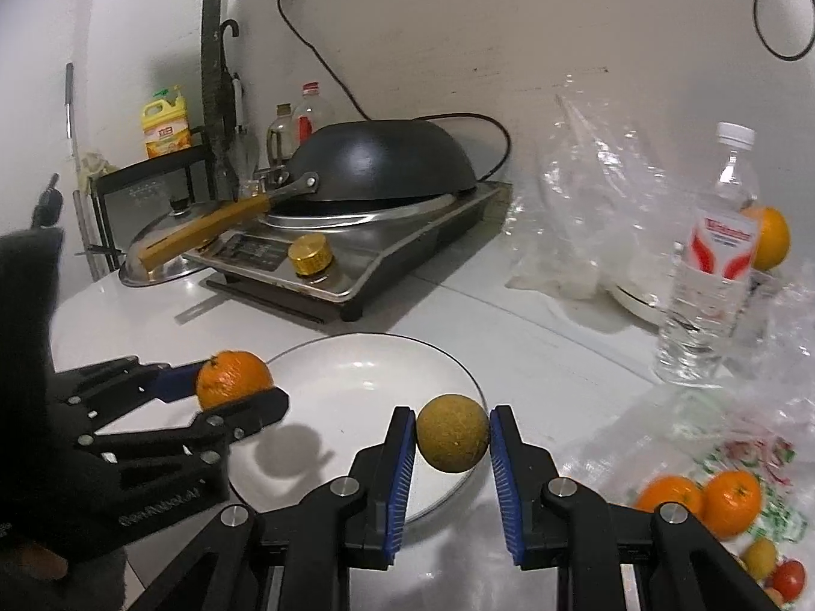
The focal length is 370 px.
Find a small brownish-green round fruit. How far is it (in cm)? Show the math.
Location: (452, 432)
Endpoints: (451, 393), (454, 473)
Apparent size = sqrt((454 - 451)**2 + (473 - 393)**2) = 80 px
Actual size ~ 2.6 cm
Distance = focal length * actual size / apparent size = 370 * 2.6 / 80 = 12.0 cm
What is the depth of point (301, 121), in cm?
59.6
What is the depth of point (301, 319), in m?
0.377
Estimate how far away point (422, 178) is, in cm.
44.8
